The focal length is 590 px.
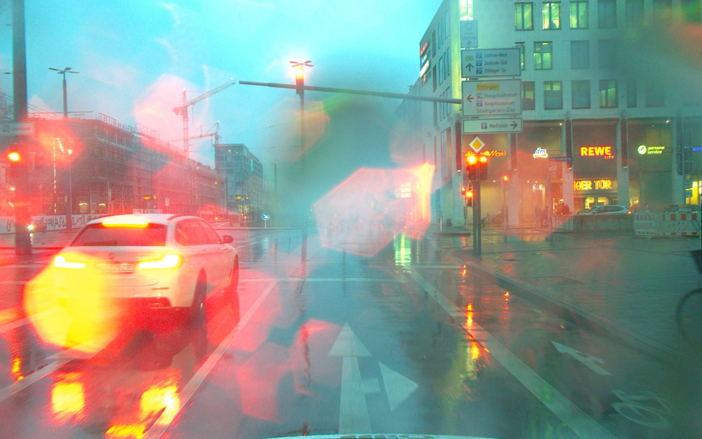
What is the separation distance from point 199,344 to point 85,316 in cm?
146

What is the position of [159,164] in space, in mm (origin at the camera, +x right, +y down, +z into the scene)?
(-2585, -646, 7731)

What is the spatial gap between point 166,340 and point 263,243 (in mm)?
41912

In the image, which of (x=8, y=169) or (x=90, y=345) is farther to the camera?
(x=8, y=169)

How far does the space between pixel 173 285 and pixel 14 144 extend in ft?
49.7

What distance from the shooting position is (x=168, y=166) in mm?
7679

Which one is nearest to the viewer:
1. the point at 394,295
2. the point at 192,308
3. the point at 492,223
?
the point at 192,308

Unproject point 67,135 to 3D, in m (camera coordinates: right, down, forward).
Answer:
(-9.75, -2.58, 19.87)

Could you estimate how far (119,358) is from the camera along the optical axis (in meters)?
7.46

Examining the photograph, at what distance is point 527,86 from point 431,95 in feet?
10.5

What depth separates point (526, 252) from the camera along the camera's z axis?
20.3 metres

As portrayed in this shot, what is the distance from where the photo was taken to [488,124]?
20.3 meters

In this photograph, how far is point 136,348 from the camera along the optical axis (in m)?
7.49

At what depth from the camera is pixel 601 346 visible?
22.9ft

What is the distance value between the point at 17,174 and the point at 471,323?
17322 mm

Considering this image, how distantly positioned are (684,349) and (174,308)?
240 inches

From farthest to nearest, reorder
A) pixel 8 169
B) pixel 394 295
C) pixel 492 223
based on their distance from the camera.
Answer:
1. pixel 394 295
2. pixel 492 223
3. pixel 8 169

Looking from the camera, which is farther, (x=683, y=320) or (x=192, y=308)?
(x=192, y=308)

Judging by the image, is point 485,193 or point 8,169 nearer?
point 8,169

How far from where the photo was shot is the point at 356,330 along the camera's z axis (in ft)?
25.2

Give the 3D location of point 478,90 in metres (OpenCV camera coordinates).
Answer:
(4.17, -4.12, 20.29)

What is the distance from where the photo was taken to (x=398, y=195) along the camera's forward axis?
219 ft

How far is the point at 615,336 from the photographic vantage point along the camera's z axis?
7343 mm
